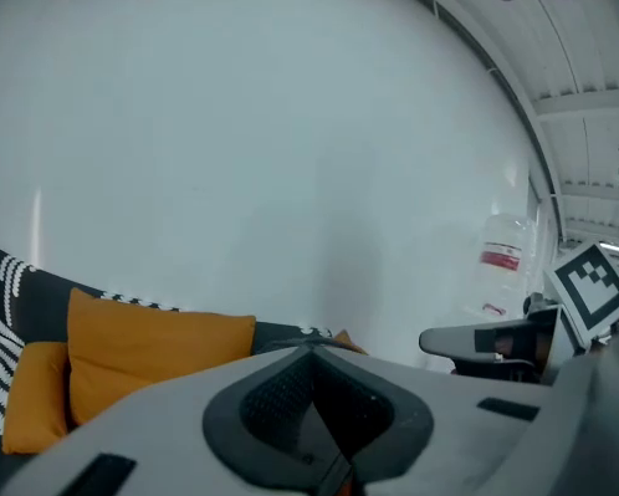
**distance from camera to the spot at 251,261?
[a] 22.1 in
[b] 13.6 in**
a

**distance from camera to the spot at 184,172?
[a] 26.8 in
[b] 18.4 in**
b

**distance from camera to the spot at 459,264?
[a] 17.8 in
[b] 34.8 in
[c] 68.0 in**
b

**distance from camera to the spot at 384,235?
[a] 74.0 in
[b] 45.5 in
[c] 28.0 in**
c

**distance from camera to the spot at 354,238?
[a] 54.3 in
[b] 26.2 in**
b

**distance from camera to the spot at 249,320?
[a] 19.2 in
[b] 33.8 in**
a

